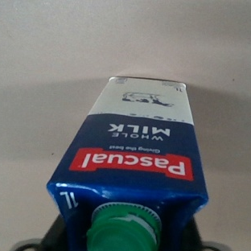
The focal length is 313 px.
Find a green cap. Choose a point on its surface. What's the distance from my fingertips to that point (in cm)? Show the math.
Where the fingertips would meet: at (126, 236), depth ≈ 16.4 cm
Green cap: at (127, 248), depth ≈ 12.0 cm
Forward = object depth − fingertip depth = 12.0 − 16.4 = -4.4 cm
Right of the fingertips ≈ 0.3 cm
Down from the fingertips ≈ -1.2 cm
Total distance = √(forward² + right² + down²) = √((-4.4)² + 0.3² + (-1.2)²) = 4.6 cm
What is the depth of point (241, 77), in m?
0.298
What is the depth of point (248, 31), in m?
0.282
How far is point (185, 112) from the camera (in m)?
0.221
